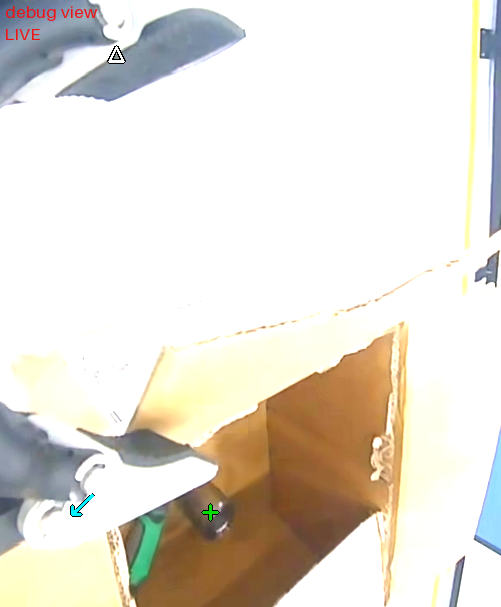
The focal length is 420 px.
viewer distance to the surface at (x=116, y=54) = 79 mm.
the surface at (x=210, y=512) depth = 391 mm.
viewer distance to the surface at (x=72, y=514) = 87 mm.
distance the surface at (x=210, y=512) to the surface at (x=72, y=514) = 335 mm.
